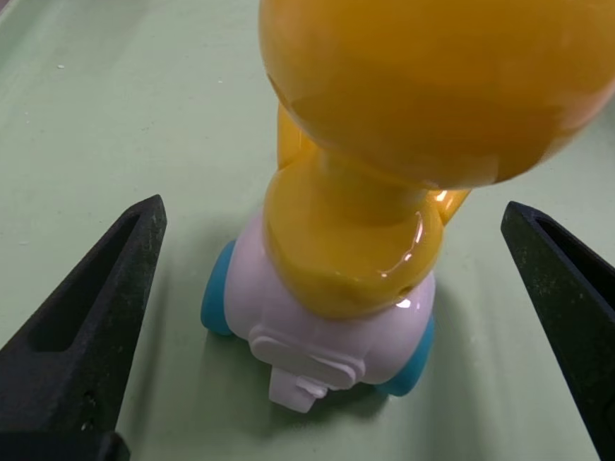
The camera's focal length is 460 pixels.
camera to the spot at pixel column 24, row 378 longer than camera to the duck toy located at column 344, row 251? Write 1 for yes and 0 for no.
0
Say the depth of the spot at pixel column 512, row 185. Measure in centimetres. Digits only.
17.2
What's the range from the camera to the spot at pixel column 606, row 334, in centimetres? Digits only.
8.3
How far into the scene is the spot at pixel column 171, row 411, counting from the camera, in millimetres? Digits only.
116
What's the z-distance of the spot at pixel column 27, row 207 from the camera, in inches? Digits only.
5.5
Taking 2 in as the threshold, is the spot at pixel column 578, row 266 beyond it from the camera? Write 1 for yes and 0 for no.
1
